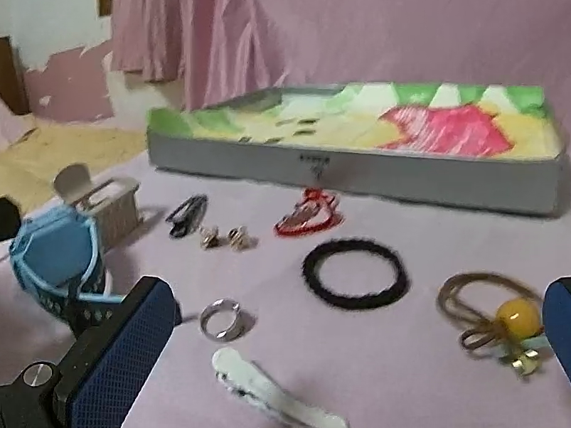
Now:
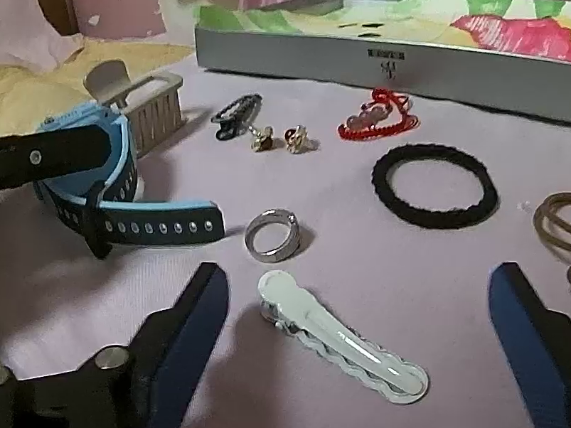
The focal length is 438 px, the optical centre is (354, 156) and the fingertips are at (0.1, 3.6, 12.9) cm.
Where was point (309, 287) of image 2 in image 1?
[252, 360]
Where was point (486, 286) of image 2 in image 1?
[395, 353]
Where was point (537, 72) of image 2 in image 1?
[445, 169]
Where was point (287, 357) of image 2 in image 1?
[236, 413]
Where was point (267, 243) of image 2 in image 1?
[217, 327]
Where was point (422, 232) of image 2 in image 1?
[344, 313]
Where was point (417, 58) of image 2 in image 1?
[341, 162]
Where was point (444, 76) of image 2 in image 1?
[366, 175]
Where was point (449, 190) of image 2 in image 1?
[366, 277]
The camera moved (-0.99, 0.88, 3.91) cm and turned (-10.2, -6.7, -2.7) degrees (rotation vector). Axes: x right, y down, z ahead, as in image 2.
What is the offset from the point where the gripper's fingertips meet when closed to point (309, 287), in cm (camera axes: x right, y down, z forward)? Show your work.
Match in image 1: (252, 360)
Lens distortion: too large to triangulate
Depth by eye ≈ 13.8 cm
Right of the camera ≈ -1.5 cm
Down from the camera ≈ 4.3 cm
Offset = (right, down, depth) - fingertips = (-1.5, 4.3, 13.8) - (0.1, 3.6, 12.9) = (-1.6, 0.7, 0.9) cm
Would closing now pinch that exact spot? maybe
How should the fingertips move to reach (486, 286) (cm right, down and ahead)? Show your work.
Match in image 1: (395, 353)
Lens distortion: too large to triangulate
Depth by eye ≈ 13.3 cm
Right of the camera ≈ 4.3 cm
Down from the camera ≈ 4.2 cm
Offset = (right, down, depth) - fingertips = (4.3, 4.2, 13.3) - (0.1, 3.6, 12.9) = (4.2, 0.6, 0.4) cm
Would closing now pinch that exact spot? maybe
